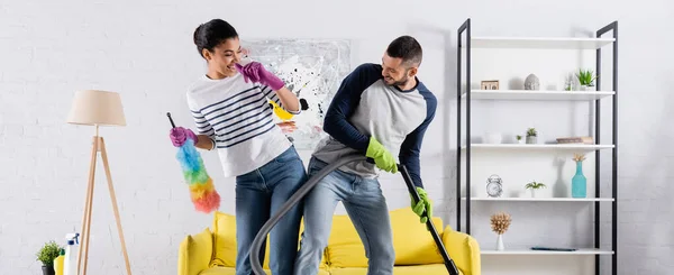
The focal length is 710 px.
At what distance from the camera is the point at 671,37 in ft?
16.1

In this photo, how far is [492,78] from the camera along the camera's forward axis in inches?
190

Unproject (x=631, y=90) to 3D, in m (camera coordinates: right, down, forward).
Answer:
(2.02, -0.32, 4.91)

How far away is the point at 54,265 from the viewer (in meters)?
4.35

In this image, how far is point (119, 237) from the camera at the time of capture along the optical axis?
15.3ft

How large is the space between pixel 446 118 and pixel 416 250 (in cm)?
103

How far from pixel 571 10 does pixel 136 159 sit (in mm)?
3119

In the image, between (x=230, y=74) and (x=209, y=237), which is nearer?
(x=230, y=74)

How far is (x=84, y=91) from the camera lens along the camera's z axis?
4.18m

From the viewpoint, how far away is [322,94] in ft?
15.7

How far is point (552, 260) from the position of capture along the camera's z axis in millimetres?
4820

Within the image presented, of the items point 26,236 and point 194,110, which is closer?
point 194,110

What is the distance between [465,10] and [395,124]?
7.48ft

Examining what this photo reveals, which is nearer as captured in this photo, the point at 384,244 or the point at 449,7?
the point at 384,244

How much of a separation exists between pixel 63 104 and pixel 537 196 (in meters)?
3.23

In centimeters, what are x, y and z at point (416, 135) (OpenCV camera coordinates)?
(33, -1, 298)

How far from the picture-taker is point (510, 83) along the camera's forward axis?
4.84 metres

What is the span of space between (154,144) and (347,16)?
5.11 ft

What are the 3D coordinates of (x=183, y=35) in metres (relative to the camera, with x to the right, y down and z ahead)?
(-1.03, -0.69, 4.79)

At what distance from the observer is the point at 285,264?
2650mm

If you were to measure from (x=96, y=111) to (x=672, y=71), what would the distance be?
12.4ft
